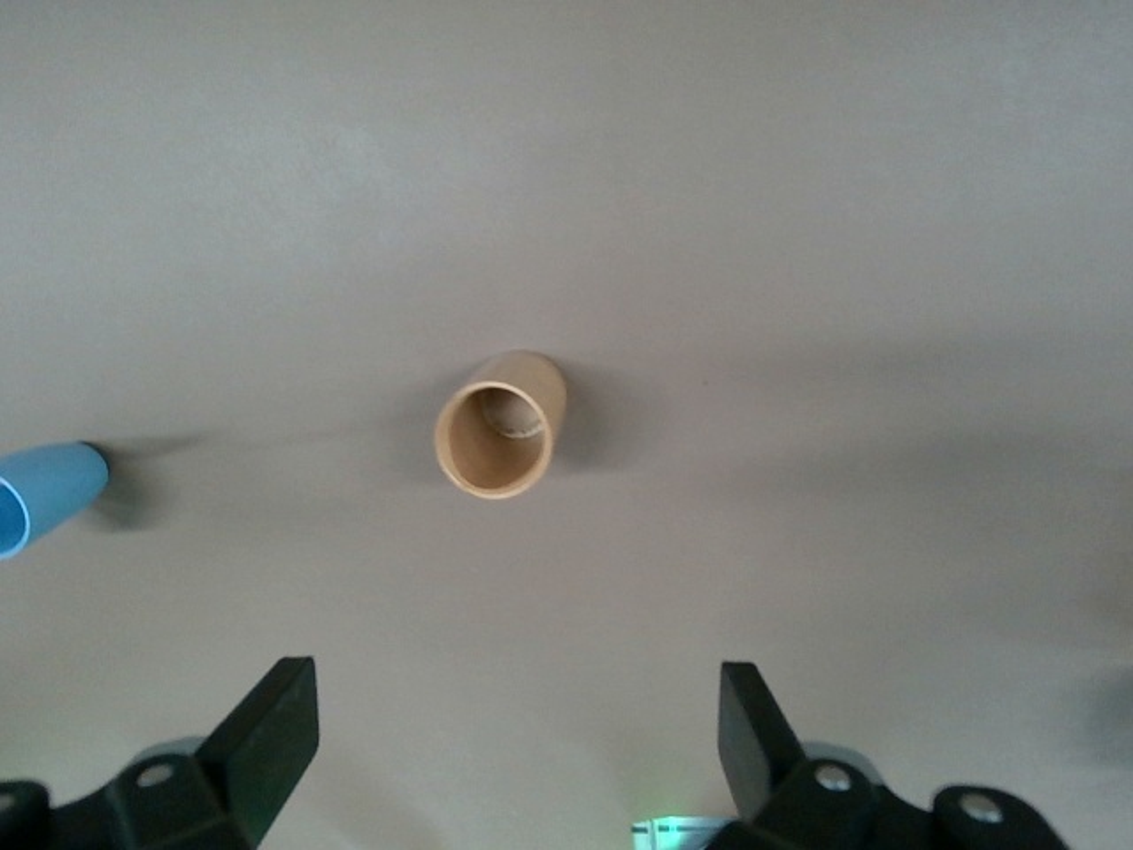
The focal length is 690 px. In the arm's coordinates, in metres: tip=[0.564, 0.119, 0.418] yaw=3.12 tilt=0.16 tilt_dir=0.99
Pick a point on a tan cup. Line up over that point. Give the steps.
Tan cup: pixel (498, 427)
Going straight down, the gripper lands at: (596, 371)
Error right in the image ≈ -0.077 m
Error up in the image ≈ -0.040 m
Image right, in the arm's axes = (cos(yaw), sin(yaw)) = (cos(3.12), sin(3.12)) = (-1.000, 0.022)
Image up, in the arm's axes = (-sin(yaw), cos(yaw)) = (-0.022, -1.000)
Move = error right · image right + error up · image up = -0.077 · (-1.000, 0.022) + (-0.040) · (-0.022, -1.000) = (0.078, 0.038) m
New position = tip + move = (0.564, 0.119) + (0.078, 0.038) = (0.642, 0.157) m
Distance to move = √(0.078² + 0.038²) = 0.087 m
Lined up before moving (within 0.02 m)? 0.087 ≥ 0.02, so no
